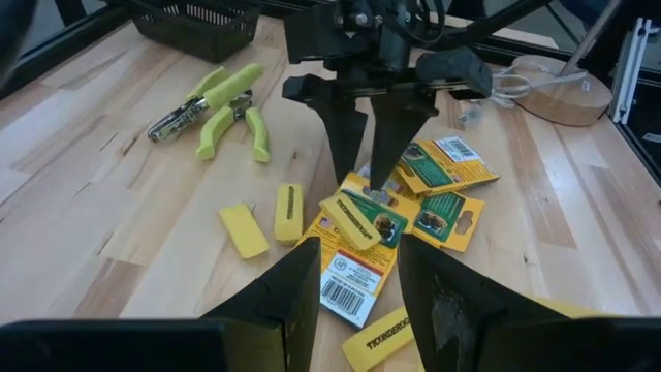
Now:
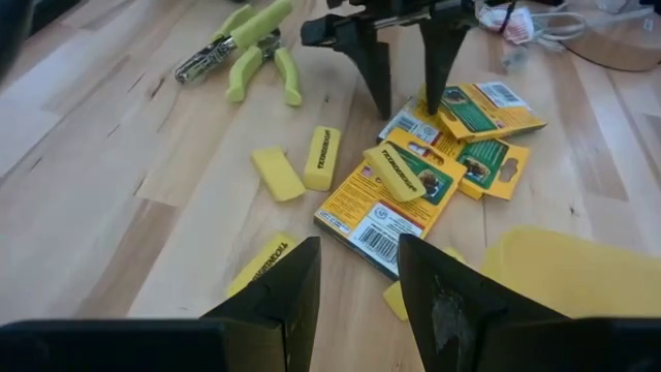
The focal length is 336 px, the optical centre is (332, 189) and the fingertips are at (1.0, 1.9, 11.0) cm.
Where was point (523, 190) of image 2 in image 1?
[479, 241]
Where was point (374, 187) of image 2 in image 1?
[332, 238]
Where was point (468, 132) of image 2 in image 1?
[425, 187]
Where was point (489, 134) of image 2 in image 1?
[445, 188]
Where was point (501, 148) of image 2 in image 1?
[458, 201]
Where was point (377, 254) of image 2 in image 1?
[338, 307]
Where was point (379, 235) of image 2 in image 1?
[339, 287]
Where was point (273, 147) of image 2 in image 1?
[239, 203]
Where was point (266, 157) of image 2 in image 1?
[233, 213]
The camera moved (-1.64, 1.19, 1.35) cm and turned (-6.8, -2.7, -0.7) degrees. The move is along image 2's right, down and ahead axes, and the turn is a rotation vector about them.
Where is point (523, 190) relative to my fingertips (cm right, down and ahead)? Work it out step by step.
In image 1: (479, 241)
Lens distortion: small
Without the rotation = (479, 241) rotated by (6.8, 2.7, 0.7) degrees = (496, 203)
Disparity in x = 496 - 523 = -27 px
Pixels from centre = 496 - 332 = 164 px
Depth = (focal length · move right - pixels from centre · move ahead) / disparity = (336 · (-1.64) - 164 · 1.35) / (-27) = (-551.04 - 221.4) / (-27) = -772.44 / (-27) = 28.6 cm
Right of the camera = (x - centre x) · depth / focal length = (523 - 332) · 28.6 / 336 = 16.3 cm
Down from the camera = (y - centre y) · depth / focal length = (190 - 189) · 28.6 / 336 = 0.1 cm
From the fingertips = (right, down, depth) - fingertips = (16.3, 0.1, 28.6) - (1.0, 1.9, 11.0) = (15.3, -1.8, 17.6) cm
Between the fingers? no
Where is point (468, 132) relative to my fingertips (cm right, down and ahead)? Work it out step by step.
In image 1: (425, 187)
Lens distortion: small
Without the rotation = (425, 187) rotated by (6.8, 2.7, 0.7) degrees = (443, 148)
Disparity in x = 443 - 468 = -25 px
Pixels from centre = 443 - 332 = 111 px
Depth = (focal length · move right - pixels from centre · move ahead) / disparity = (336 · (-1.64) - 111 · 1.35) / (-25) = (-551.04 - 149.85) / (-25) = -700.89 / (-25) = 28.0 cm
Right of the camera = (x - centre x) · depth / focal length = (468 - 332) · 28.0 / 336 = 11.3 cm
Down from the camera = (y - centre y) · depth / focal length = (132 - 189) · 28.0 / 336 = -4.8 cm
From the fingertips = (right, down, depth) - fingertips = (11.3, -4.8, 28.0) - (1.0, 1.9, 11.0) = (10.3, -6.7, 17.0) cm
Between the fingers? no
